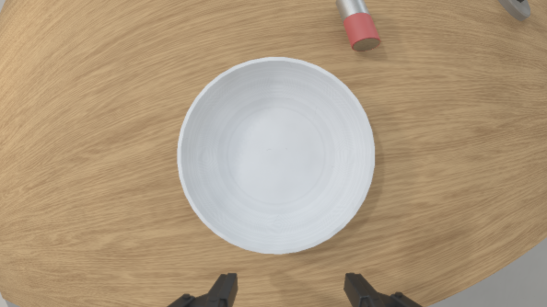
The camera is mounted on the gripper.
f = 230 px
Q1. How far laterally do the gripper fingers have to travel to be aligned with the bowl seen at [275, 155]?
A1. 1.1cm to the left or so.

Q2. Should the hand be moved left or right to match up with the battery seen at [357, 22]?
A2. It's right for the battery seen at [357, 22].

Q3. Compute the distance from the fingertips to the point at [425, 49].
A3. Estimated at 24.0cm.

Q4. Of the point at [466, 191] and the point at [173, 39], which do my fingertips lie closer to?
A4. The closer one is the point at [466, 191].

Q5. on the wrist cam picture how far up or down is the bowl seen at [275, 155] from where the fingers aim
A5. It's 8.5cm up.

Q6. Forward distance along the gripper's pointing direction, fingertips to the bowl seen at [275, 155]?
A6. Still 4.2cm.

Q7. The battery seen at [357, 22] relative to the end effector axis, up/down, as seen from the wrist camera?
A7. Nudge it 19.4cm up.

